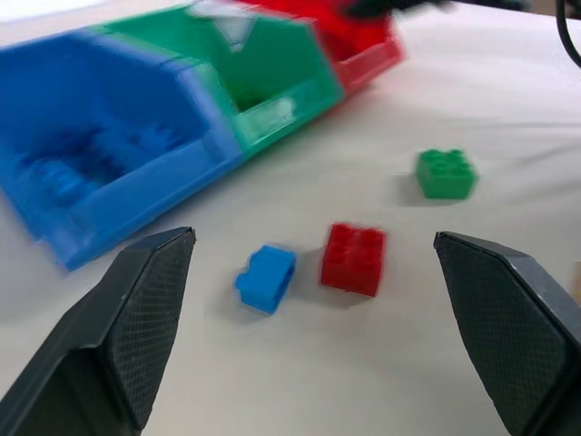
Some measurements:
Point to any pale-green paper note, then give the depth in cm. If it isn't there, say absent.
absent
Where in the image can you see a blue block? If it isn't there, say absent.
(268, 277)
